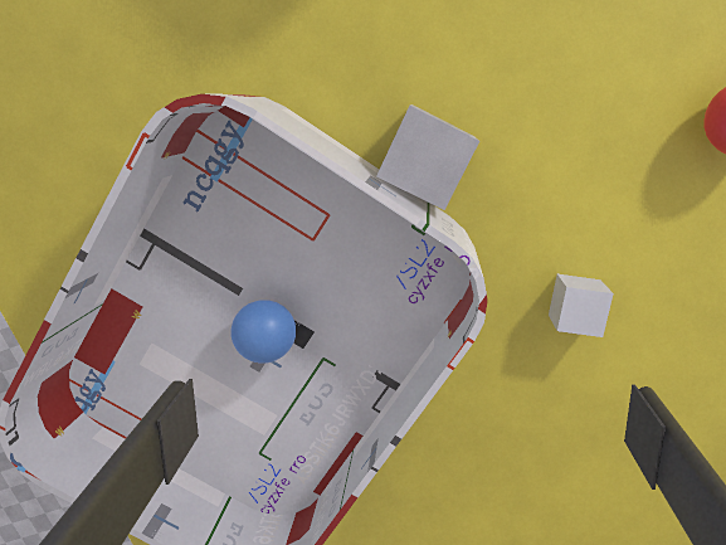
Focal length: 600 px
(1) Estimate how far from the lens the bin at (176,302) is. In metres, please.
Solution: 0.413 metres
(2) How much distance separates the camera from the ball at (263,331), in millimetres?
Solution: 371 millimetres
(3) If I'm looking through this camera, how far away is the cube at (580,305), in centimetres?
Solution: 35.7 centimetres
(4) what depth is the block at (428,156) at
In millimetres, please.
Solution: 330 millimetres
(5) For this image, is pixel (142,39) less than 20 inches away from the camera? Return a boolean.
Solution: true
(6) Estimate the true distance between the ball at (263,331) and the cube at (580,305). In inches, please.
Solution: 7.6 inches
